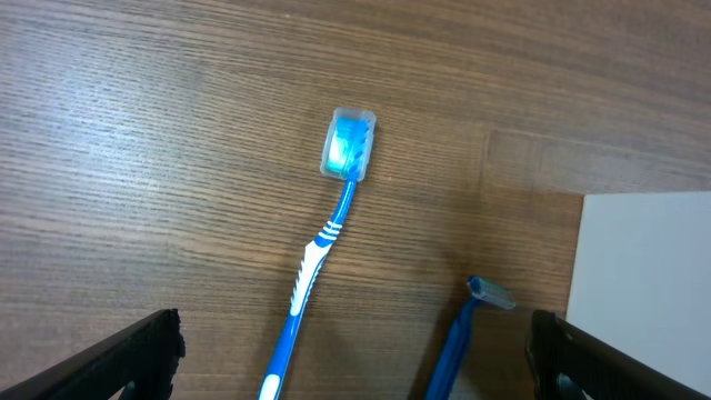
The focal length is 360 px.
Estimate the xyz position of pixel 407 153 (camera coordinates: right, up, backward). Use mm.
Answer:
(29, 27, -208)

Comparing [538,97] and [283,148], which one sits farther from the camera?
[538,97]

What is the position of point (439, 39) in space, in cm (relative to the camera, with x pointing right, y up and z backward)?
(5.0, 9.6, -21.3)

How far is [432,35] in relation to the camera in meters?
0.212

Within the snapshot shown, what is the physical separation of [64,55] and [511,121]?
0.798ft

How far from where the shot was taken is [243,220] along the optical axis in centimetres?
18.9

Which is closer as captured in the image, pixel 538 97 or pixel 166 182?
pixel 166 182

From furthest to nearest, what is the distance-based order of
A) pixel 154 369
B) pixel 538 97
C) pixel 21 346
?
pixel 538 97 → pixel 21 346 → pixel 154 369

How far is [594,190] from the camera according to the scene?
233 mm

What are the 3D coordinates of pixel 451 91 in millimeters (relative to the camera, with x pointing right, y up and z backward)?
(57, 65, -214)

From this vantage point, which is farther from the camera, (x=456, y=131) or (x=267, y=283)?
(x=456, y=131)

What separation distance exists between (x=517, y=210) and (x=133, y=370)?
209 mm

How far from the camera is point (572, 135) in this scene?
0.231m

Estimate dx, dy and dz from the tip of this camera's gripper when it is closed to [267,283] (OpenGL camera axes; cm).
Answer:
(-4.6, -1.0, -9.6)

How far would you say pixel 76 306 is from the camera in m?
0.173

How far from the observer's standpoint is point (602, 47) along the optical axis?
0.237 meters

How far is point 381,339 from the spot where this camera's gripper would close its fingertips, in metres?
0.118

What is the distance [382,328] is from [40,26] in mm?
230

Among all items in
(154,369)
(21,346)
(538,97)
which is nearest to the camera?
(154,369)

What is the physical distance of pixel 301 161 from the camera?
0.196 metres

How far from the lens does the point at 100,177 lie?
0.176m

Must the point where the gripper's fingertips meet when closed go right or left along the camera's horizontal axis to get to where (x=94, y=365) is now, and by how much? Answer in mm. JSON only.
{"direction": "left", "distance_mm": 47}

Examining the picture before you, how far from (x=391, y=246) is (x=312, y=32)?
12.6 centimetres

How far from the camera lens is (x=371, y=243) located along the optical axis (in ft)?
0.665

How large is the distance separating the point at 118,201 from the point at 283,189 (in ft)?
0.265

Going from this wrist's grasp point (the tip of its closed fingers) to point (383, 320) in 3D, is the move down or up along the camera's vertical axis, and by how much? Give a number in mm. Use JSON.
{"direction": "down", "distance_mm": 34}

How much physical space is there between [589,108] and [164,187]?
0.260 meters
